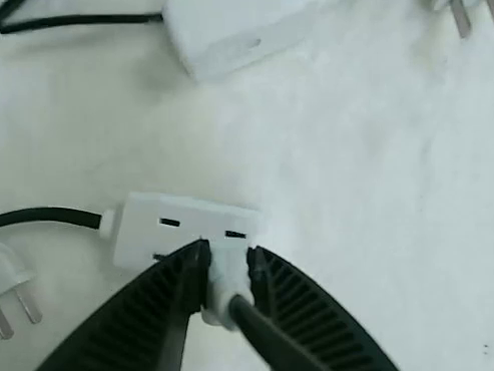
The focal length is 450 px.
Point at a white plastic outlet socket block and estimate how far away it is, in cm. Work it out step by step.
Position in the image: (156, 225)
Opposite edges: (111, 238), (238, 207)
Size in pixels = sqrt((238 - 111)**2 + (238 - 207)**2) = 131 px
Physical size ~ 4.9 cm
Distance = focal length * physical size / size in pixels = 450 * 4.9 / 131 = 16.8 cm
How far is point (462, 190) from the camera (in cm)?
16.0
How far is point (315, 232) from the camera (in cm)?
16.5
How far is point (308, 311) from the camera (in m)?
0.106
